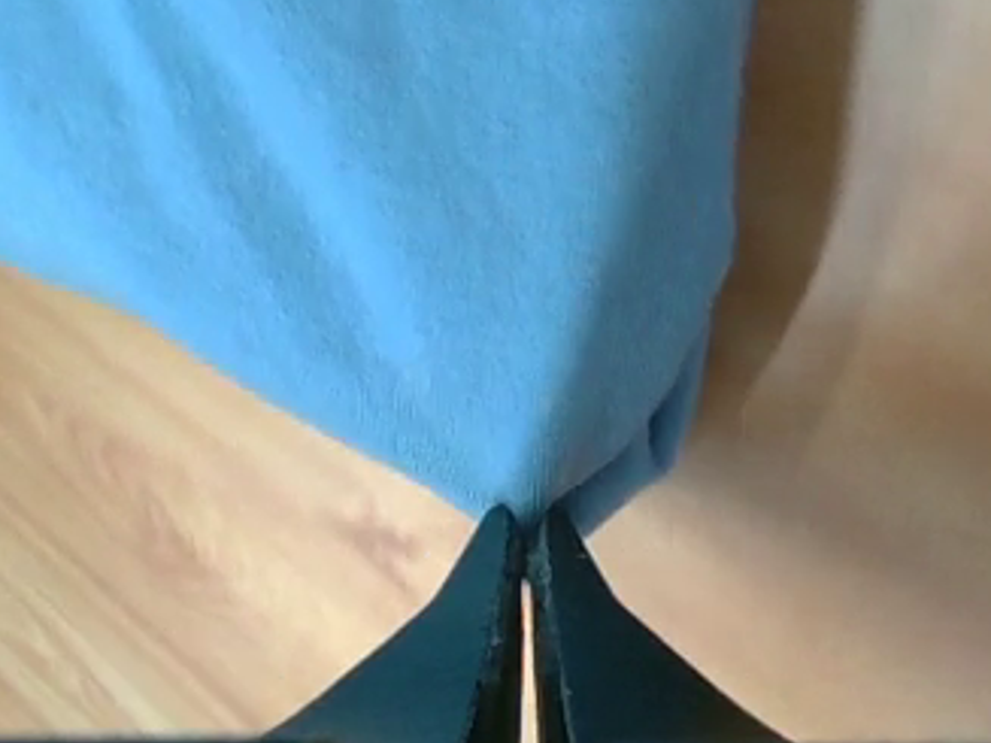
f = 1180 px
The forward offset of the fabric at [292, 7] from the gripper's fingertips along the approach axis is 2.1 inches.
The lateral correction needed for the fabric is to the left.
